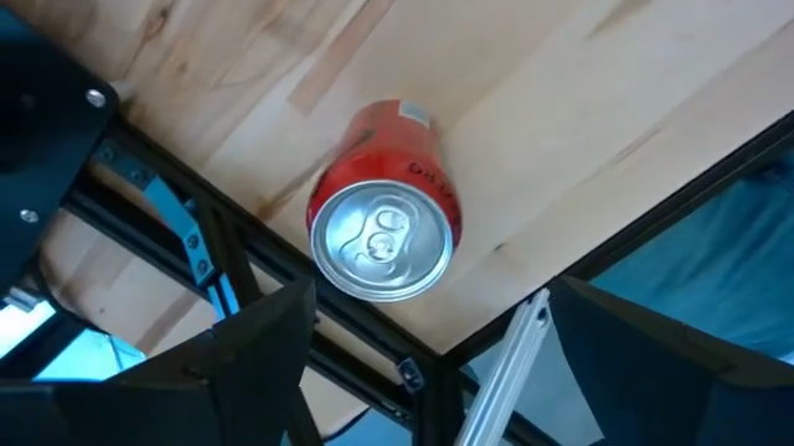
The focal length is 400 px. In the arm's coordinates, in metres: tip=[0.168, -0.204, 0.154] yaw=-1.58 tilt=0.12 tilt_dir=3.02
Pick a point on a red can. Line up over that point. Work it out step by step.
Red can: at (385, 237)
Where the gripper would land: (429, 225)
Error right in the image ≈ -0.016 m
Error up in the image ≈ -0.004 m
Image right, in the arm's axes = (cos(yaw), sin(yaw)) = (cos(-1.58), sin(-1.58)) = (-0.009, -1.000)
Image up, in the arm's axes = (-sin(yaw), cos(yaw)) = (1.000, -0.009)
Move = error right · image right + error up · image up = -0.016 · (-0.009, -1.000) + (-0.004) · (1.000, -0.009) = (-0.004, 0.016) m
New position = tip + move = (0.168, -0.204) + (-0.004, 0.016) = (0.164, -0.188) m
Distance to move = √((-0.004)² + 0.016²) = 0.016 m
Lined up before moving (within 0.02 m)? 0.016 < 0.02, so yes
